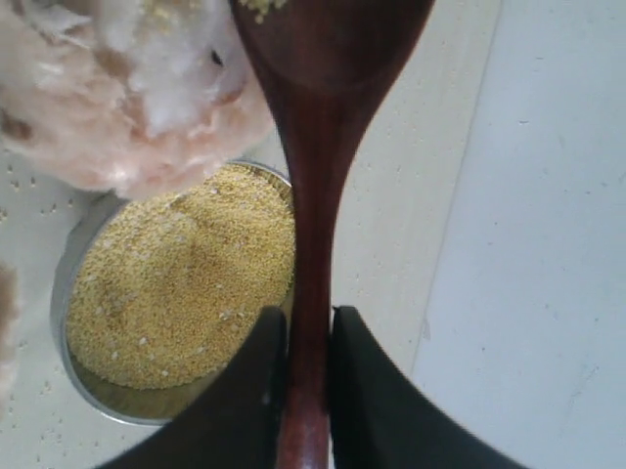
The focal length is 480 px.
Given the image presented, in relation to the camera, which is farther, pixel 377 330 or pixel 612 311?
pixel 377 330

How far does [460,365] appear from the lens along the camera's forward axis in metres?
0.47

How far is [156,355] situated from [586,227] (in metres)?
0.32

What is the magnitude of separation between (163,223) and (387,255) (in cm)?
23.9

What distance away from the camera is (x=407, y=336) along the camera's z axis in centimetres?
48.5

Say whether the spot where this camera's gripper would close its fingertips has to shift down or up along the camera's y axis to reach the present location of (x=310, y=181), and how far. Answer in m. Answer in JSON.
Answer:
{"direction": "up", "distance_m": 0.039}

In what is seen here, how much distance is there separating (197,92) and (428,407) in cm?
9.3

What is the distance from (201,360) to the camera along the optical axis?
0.27 metres

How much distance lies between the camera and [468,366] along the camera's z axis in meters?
0.46

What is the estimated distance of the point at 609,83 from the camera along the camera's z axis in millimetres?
355

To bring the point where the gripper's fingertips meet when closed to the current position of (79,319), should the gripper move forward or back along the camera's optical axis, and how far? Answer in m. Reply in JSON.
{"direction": "forward", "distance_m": 0.093}

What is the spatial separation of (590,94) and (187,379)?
346 millimetres

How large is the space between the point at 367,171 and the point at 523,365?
0.720 ft

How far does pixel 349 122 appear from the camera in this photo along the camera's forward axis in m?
0.10

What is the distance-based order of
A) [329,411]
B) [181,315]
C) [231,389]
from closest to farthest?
[231,389] → [329,411] → [181,315]

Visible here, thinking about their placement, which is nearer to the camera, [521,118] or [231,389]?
[231,389]

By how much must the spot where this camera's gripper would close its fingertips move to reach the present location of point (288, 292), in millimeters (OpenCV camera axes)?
(-14, 16, 171)

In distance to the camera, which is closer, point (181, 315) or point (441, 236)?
point (181, 315)

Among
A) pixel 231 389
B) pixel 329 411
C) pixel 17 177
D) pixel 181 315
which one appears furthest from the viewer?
pixel 181 315

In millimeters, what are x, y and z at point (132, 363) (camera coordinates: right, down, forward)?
(-89, 74, 241)

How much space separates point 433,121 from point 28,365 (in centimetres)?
33.4

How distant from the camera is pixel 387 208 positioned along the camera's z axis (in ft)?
1.33

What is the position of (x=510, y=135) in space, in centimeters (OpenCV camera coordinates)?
(17.1, -6.8, 41.8)

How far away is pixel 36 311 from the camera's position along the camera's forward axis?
9.79 inches

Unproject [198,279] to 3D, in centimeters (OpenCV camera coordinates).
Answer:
(-6.3, 3.7, 26.8)

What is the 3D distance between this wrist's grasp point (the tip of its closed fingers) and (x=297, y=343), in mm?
20

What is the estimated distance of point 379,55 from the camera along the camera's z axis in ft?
0.31
